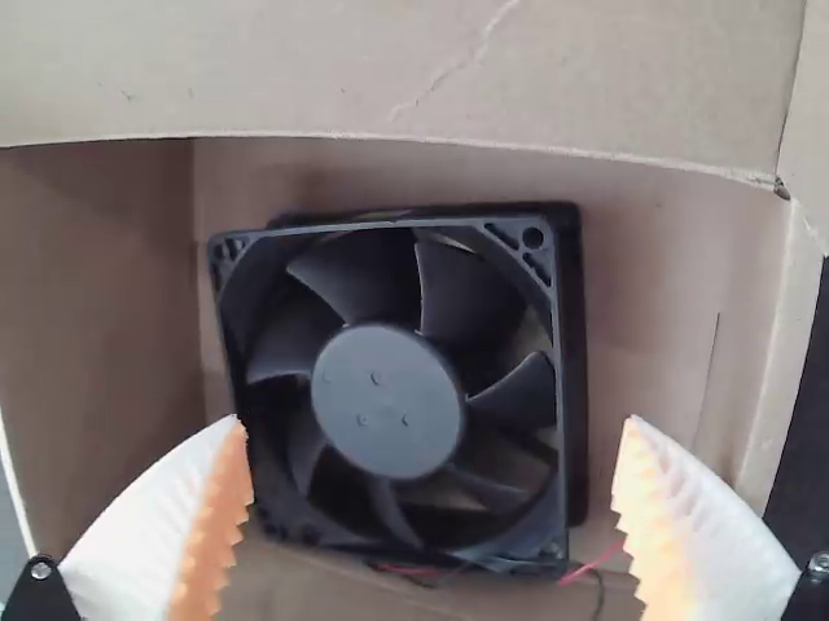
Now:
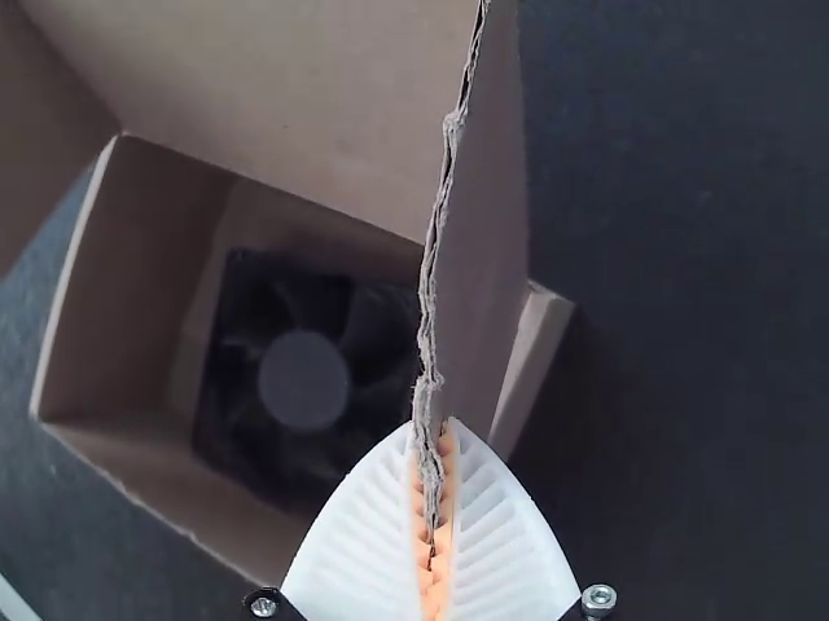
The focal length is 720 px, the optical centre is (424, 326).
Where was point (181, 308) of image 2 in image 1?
[187, 338]
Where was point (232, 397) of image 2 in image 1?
[294, 449]
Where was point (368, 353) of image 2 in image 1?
[471, 332]
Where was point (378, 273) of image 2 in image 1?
[443, 198]
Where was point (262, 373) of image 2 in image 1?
[321, 408]
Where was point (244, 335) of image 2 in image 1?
[276, 359]
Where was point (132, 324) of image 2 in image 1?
[122, 394]
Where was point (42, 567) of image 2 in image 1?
out of view
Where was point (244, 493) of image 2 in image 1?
[357, 576]
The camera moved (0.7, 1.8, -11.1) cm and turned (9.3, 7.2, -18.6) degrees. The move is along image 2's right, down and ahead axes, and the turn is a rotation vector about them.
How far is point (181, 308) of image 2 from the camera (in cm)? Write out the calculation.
Same point in image 1: (187, 338)
Lens distortion: too large to triangulate
Estimated depth ≈ 32.6 cm
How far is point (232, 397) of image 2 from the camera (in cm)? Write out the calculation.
Same point in image 1: (294, 449)
Lens distortion: small
Without the rotation = (294, 449) rotated by (-9.3, -7.2, 18.6) degrees = (137, 511)
Disparity in y = 511 - 397 = 114 px
Pixels from centre = 511 - 326 = 185 px
Depth = (focal length * move down - pixels from centre * move ahead) / disparity = (720 * 1.8 - 185 * (-11.1)) / 114 = (1296 - (-2053.5)) / 114 = 3349.5 / 114 = 29.4 cm
